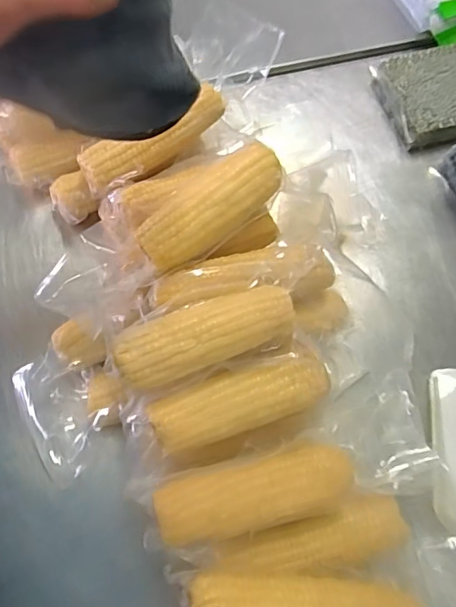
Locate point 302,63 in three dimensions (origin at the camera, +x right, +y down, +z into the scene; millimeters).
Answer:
(89, -297, 633)

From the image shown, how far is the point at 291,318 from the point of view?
40.2 centimetres

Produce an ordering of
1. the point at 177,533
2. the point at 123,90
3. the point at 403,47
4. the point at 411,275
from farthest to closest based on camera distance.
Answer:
the point at 403,47 → the point at 411,275 → the point at 177,533 → the point at 123,90

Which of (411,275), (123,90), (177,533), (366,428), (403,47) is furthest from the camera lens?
(403,47)

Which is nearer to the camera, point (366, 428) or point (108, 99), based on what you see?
point (108, 99)

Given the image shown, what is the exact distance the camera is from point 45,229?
0.55 metres

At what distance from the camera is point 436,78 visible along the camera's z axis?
603 mm

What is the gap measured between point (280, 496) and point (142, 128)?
0.913 ft

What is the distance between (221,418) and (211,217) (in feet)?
0.51

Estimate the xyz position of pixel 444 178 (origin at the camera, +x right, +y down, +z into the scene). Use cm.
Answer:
(23.5, -14.0, 59.1)

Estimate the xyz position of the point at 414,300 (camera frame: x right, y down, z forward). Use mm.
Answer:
(184, -5, 543)

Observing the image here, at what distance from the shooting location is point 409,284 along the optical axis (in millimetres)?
550

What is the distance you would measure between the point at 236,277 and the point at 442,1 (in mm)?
444

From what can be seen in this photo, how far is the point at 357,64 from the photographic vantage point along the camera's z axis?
642mm

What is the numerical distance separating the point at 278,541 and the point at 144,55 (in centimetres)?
36.3

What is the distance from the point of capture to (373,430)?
1.396 ft

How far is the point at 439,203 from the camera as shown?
594mm

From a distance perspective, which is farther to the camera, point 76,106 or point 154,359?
point 154,359

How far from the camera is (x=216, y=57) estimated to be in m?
0.53

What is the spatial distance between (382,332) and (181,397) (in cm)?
22.7

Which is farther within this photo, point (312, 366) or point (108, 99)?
point (312, 366)

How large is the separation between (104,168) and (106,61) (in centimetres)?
18.3

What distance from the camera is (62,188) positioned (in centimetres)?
50.7
